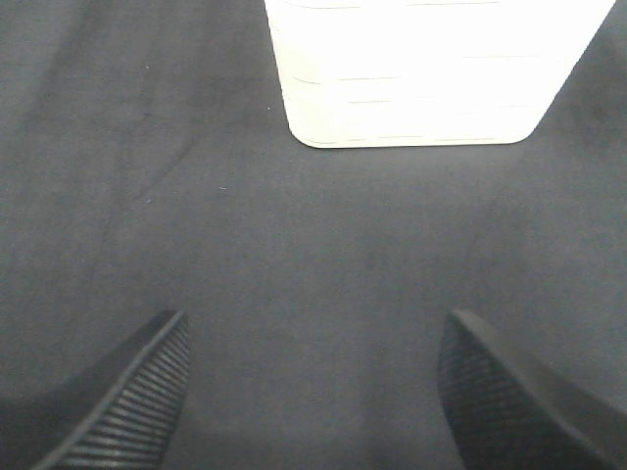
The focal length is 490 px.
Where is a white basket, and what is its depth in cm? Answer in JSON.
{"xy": [432, 69], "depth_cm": 34.4}
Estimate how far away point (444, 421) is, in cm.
30.5
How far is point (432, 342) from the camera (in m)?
0.332
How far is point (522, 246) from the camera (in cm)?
37.1
